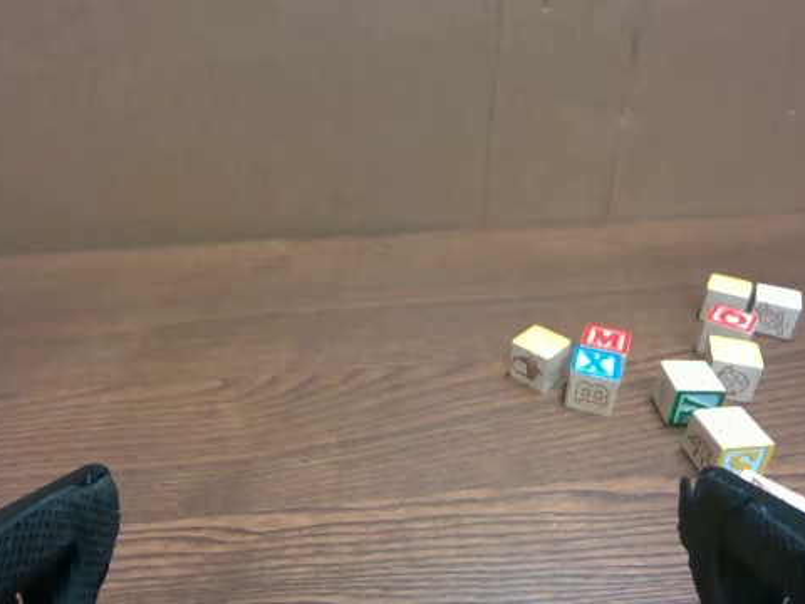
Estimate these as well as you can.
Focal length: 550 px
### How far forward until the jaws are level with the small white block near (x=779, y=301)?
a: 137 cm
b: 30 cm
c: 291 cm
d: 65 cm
b

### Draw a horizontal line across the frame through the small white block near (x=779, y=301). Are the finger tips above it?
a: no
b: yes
a

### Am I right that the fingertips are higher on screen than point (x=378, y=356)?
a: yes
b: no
b

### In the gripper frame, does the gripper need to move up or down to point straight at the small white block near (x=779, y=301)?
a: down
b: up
a

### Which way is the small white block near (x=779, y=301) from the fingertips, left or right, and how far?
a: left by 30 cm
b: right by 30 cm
b

